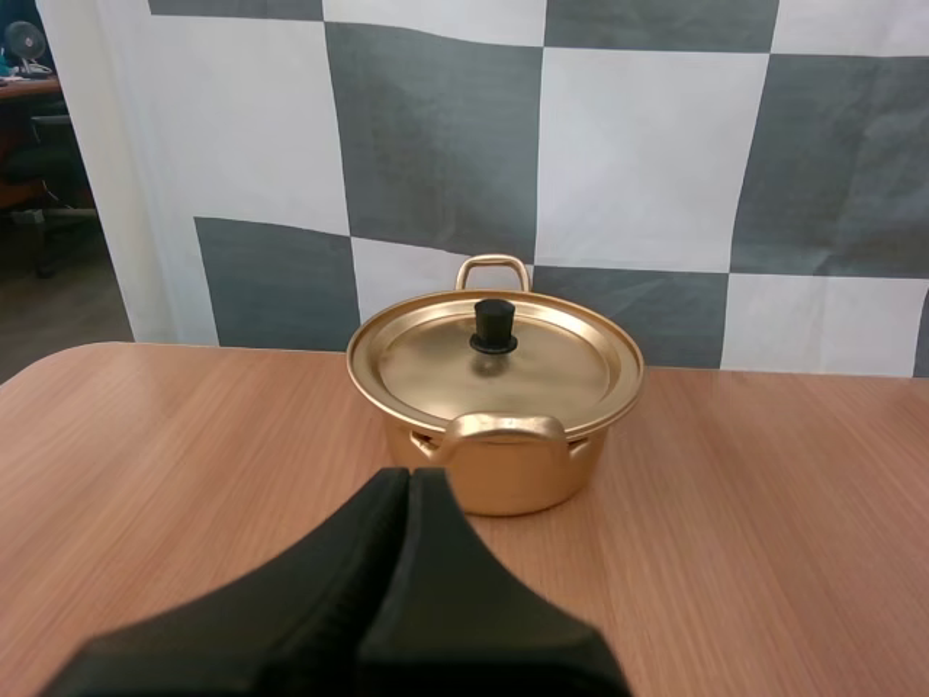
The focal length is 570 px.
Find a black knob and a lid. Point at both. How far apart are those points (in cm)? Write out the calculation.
Black knob: pixel (495, 312), depth ≈ 32.1 cm
Lid: pixel (440, 356), depth ≈ 32.8 cm
Difference across the image ≈ 4.0 cm
Depth difference = 32.8 − 32.1 = 0.7 cm
Total distance = √(difference across the image² + depth difference²) = √(4.0² + 0.7²) = 4.1 cm
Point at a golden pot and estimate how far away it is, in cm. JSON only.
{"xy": [501, 391], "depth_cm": 29.4}
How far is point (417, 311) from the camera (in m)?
0.38
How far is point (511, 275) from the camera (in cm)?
42.7
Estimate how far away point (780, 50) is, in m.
0.39
